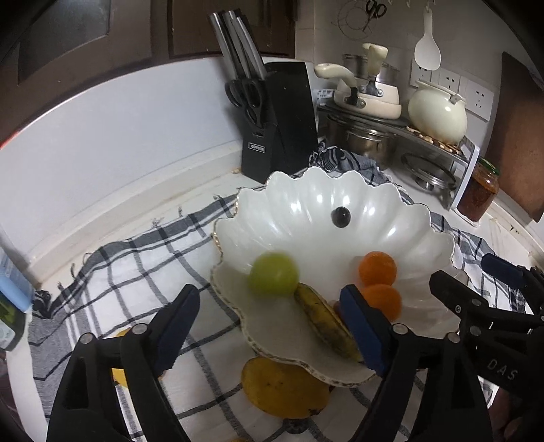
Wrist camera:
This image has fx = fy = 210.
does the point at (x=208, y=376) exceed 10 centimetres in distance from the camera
yes
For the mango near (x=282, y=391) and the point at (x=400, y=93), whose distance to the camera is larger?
the point at (x=400, y=93)
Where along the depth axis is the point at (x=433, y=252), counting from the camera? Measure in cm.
about 21.1 centimetres
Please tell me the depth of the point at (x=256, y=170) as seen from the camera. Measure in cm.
about 39.2 centimetres
